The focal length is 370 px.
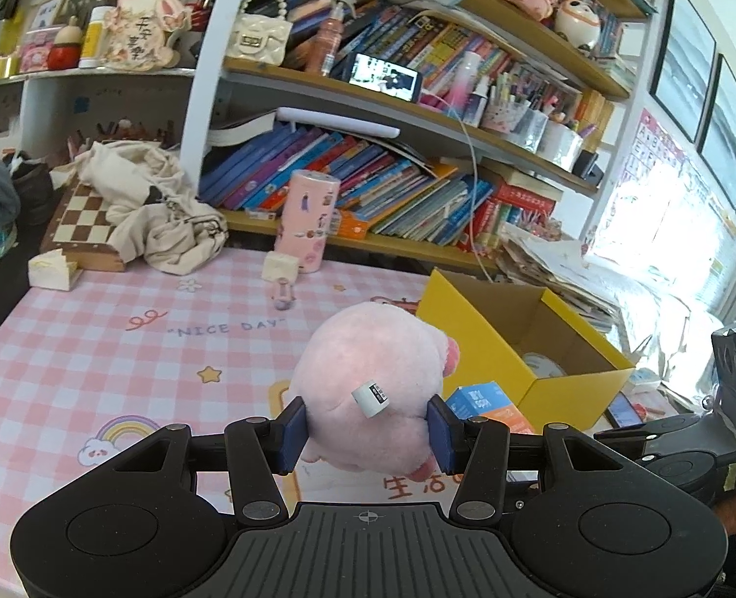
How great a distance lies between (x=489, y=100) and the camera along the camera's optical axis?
712 millimetres

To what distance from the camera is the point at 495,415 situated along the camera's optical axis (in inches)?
8.50

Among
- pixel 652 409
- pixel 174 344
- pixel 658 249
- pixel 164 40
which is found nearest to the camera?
pixel 174 344

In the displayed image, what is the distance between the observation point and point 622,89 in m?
0.672

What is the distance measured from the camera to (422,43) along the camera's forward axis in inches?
24.30

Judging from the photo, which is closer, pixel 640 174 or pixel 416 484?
pixel 416 484

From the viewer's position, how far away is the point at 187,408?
1.023 feet

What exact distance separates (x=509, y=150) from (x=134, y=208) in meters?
0.730

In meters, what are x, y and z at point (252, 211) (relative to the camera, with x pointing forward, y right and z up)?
(0.684, -0.226, 0.174)

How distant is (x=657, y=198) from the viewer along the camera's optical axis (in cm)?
129.6

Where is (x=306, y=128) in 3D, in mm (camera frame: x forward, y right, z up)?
(666, -122, 340)

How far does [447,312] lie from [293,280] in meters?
0.261

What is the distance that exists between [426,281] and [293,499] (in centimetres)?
56.7

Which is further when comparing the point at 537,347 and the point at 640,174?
the point at 640,174

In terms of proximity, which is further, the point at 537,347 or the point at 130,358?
the point at 537,347

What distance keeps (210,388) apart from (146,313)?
15.9cm

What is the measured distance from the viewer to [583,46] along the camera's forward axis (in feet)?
1.928

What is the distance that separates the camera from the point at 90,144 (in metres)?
0.592

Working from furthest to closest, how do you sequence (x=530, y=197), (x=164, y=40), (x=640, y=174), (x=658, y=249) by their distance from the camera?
(x=658, y=249) > (x=640, y=174) > (x=530, y=197) > (x=164, y=40)

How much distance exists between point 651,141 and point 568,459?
1739 millimetres

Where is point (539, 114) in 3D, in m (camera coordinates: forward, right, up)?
(0.660, 0.367, 0.404)

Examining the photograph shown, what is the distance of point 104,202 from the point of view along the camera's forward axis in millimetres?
461

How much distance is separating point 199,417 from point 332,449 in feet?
0.782
